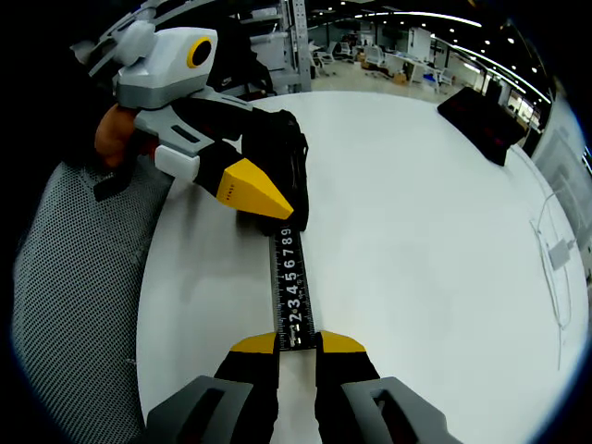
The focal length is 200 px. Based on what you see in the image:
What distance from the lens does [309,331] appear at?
10.8 centimetres

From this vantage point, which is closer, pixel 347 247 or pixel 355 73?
pixel 347 247

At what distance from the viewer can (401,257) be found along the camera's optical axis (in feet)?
0.492

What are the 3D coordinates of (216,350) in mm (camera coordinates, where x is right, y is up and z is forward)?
(-61, -88, 121)

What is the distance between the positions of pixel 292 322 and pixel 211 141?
12.9cm

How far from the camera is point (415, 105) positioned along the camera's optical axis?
0.353 m

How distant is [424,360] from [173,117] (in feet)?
0.861

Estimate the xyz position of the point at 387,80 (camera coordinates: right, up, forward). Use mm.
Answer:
(1677, 2893, 2553)

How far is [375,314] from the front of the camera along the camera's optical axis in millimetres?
128

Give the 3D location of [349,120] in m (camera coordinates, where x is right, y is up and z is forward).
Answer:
(0.092, 0.204, 0.300)

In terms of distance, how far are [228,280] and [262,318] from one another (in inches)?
1.72

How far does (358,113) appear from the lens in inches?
12.54

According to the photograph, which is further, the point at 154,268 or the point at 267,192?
the point at 154,268

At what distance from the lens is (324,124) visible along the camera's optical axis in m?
0.296

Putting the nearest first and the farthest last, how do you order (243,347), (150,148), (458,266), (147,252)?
(243,347) < (150,148) < (458,266) < (147,252)

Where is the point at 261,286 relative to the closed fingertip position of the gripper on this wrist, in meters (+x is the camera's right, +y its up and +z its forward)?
(-0.033, 0.021, 0.024)

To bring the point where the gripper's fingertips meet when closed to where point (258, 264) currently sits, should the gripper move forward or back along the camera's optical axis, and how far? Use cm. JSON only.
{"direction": "forward", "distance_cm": 3.6}

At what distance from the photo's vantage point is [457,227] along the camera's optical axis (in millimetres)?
158

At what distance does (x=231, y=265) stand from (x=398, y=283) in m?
0.140

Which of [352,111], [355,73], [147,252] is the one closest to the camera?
[147,252]

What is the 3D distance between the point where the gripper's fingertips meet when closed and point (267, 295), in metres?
0.036

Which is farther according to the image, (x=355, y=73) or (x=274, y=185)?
(x=355, y=73)

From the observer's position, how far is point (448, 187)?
0.626 feet

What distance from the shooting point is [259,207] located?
13.1cm

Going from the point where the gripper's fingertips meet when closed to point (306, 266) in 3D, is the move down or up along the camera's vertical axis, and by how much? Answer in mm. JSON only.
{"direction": "up", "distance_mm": 36}

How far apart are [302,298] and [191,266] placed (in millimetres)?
112

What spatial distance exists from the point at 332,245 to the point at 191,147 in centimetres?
13.1
